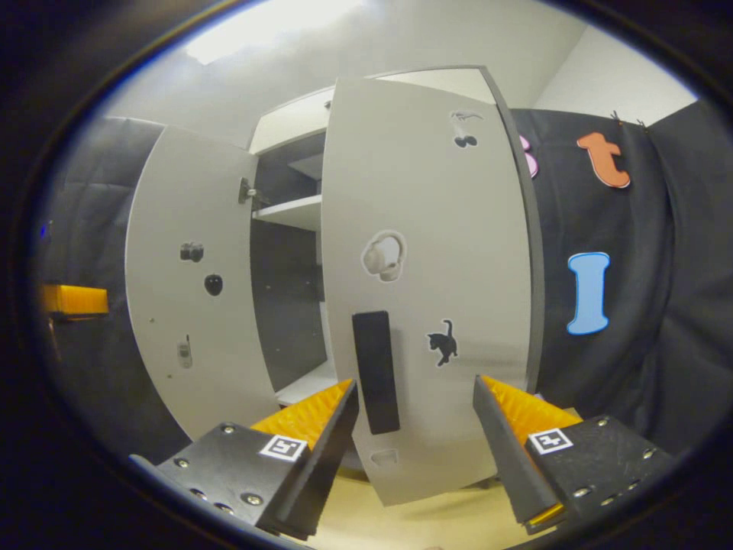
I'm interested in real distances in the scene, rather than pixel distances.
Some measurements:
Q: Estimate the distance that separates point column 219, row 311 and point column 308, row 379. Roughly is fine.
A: 30 centimeters.
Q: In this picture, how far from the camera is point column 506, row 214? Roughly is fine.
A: 26 centimeters.
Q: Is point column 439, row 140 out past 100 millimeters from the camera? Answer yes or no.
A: Yes.
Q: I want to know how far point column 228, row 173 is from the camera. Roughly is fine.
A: 35 centimeters.
